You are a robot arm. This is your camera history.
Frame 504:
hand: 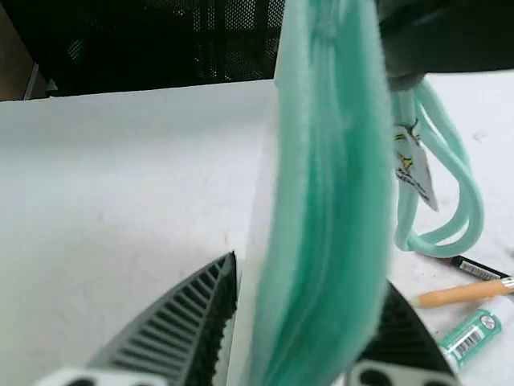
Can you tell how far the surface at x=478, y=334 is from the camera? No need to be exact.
I'd say 23 centimeters.
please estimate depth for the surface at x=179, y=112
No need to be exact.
Looks like 42 centimeters.
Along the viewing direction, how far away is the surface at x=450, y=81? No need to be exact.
Close to 49 centimeters.
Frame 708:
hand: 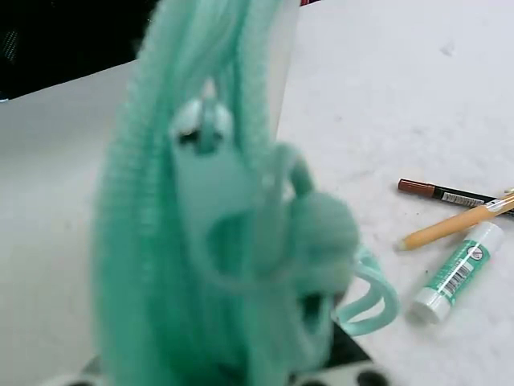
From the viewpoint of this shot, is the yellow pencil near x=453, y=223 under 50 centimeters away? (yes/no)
Yes
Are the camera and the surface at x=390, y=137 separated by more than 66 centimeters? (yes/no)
No
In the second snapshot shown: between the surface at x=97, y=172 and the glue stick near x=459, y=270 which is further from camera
I'd go with the surface at x=97, y=172.
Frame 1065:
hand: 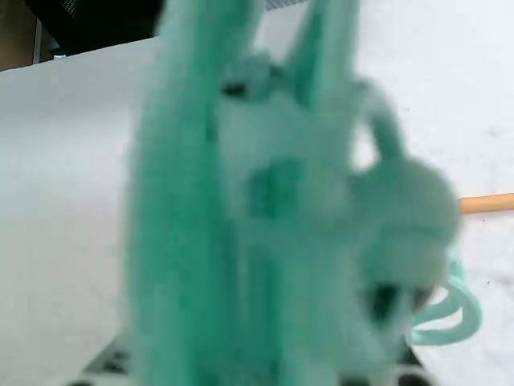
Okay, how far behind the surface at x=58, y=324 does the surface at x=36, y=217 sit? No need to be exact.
Around 5 centimeters, I think.
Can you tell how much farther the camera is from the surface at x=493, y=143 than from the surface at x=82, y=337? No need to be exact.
The surface at x=493, y=143 sits 5 centimeters further back.
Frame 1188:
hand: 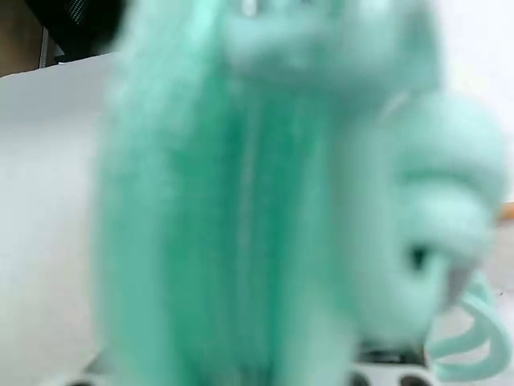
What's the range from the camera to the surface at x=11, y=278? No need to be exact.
26 centimeters or so.
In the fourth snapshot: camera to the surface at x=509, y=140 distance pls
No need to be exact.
It's 28 centimeters away.
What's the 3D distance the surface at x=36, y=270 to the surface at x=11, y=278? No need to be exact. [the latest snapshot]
~2 centimeters
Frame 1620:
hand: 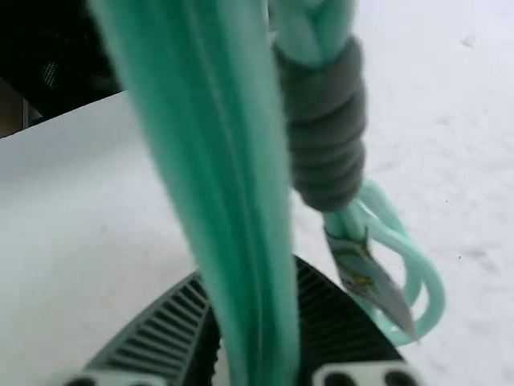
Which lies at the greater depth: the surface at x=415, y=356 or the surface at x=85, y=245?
The surface at x=85, y=245 sits farther back.
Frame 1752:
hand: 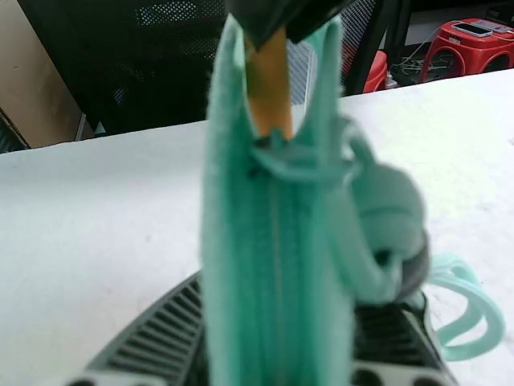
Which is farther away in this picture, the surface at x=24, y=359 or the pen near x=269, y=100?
That's the surface at x=24, y=359.
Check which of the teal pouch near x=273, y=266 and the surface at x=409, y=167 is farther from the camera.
That's the surface at x=409, y=167.
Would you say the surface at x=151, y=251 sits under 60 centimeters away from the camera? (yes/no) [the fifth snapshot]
Yes
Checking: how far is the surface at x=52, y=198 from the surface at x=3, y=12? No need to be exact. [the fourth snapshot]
Somewhere around 84 centimeters.
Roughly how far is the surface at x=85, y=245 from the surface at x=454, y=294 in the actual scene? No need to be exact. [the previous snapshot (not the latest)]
About 28 centimeters.
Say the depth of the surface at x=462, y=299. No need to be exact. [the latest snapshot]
Depth: 26 centimeters.
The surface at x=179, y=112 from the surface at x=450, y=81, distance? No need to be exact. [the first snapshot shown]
I'd say 36 centimeters.
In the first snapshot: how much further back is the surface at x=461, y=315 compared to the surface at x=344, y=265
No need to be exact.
It's 17 centimeters deeper.
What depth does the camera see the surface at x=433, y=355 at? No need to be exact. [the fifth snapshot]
Somewhere near 21 centimeters.
